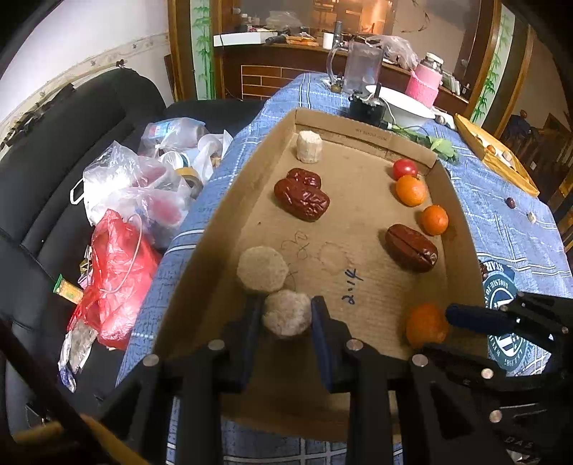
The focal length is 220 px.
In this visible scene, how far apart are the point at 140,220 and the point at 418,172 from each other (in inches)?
20.05

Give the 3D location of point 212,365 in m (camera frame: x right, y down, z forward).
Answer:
(-0.025, 0.042, 0.066)

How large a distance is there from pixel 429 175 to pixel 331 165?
14.3 cm

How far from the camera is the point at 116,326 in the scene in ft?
0.965

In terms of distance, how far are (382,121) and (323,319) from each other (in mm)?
341

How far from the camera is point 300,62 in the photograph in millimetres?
657

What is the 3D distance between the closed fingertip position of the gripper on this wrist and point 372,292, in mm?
64

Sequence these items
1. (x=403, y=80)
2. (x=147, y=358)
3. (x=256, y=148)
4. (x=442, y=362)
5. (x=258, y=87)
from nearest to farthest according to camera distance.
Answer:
(x=147, y=358) → (x=442, y=362) → (x=256, y=148) → (x=403, y=80) → (x=258, y=87)

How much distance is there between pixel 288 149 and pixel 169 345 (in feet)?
0.730

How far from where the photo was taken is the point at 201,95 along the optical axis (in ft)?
3.284

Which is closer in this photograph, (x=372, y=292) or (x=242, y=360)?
(x=242, y=360)

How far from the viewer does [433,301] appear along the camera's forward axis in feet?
0.476

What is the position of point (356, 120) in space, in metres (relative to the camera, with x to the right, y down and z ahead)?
(0.114, -0.198, 0.292)

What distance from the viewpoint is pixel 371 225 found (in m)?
0.181

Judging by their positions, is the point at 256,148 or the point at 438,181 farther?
the point at 438,181

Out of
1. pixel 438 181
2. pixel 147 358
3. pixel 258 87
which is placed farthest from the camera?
pixel 258 87

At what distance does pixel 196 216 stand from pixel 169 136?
0.586m

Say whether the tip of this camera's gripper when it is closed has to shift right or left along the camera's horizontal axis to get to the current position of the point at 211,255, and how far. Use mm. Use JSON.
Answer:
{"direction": "left", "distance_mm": 43}

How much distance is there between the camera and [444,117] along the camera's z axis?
1.367ft

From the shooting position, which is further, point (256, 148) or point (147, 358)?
point (256, 148)

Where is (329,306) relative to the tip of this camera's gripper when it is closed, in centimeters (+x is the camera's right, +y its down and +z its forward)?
(3.0, 0.4, 0.6)

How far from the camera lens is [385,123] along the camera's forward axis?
292 millimetres

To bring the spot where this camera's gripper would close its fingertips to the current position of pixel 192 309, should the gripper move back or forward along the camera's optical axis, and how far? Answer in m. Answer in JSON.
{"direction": "back", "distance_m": 0.019}

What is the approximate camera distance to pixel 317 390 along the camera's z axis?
107mm

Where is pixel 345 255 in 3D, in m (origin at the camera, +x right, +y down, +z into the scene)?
(0.046, 0.007, 0.160)

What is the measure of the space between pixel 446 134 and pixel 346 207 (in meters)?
0.448

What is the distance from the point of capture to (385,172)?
0.232 metres
